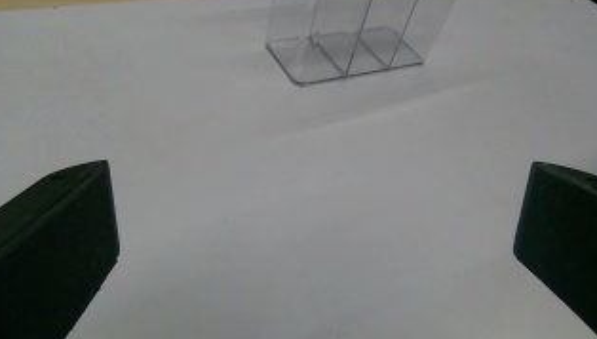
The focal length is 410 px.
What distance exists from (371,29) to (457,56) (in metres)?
0.122

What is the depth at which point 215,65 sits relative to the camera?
300 millimetres

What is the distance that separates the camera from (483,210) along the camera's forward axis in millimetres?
254

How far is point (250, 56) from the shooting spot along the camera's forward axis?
12.42 inches

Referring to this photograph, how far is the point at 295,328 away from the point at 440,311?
73mm

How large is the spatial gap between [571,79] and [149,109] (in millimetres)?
373

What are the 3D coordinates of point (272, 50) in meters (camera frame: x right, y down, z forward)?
(-0.020, -0.091, 0.317)

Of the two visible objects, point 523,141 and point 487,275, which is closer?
point 487,275

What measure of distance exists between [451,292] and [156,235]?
15.2cm

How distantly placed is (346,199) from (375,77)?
0.130 m

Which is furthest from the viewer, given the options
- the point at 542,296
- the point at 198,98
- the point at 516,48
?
the point at 516,48

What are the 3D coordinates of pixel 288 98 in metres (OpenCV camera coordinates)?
(-0.008, -0.050, 0.290)

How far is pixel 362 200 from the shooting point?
0.792 ft

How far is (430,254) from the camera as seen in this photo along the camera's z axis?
0.225 m

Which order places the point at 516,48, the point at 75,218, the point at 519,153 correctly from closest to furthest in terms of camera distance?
the point at 75,218 → the point at 519,153 → the point at 516,48

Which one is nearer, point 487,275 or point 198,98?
point 487,275

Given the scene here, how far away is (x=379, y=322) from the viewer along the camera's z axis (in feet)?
0.636

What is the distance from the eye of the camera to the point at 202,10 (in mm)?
346

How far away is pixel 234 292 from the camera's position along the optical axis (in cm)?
19.0

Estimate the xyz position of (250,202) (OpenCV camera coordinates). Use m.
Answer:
(-0.027, 0.018, 0.225)

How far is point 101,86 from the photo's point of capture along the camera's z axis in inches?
10.40

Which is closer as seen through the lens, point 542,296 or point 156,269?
point 156,269

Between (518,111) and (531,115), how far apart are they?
1.1cm
